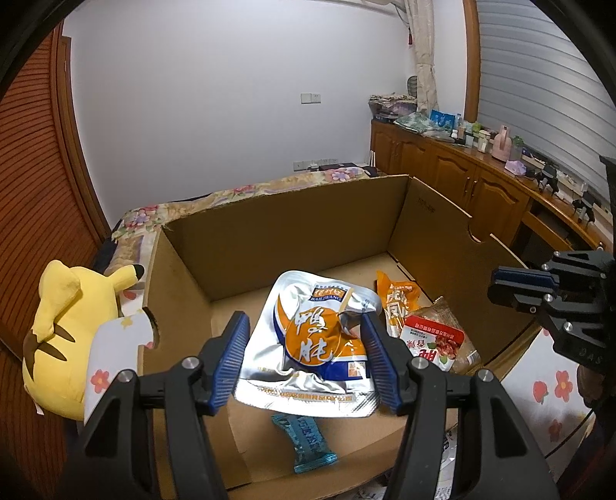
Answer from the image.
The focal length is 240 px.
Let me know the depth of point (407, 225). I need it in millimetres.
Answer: That's 297mm.
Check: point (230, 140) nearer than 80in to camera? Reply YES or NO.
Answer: YES
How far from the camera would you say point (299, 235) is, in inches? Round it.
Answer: 11in or so.
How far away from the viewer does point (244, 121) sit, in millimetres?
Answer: It's about 1562mm away.
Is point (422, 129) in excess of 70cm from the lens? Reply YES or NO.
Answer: YES
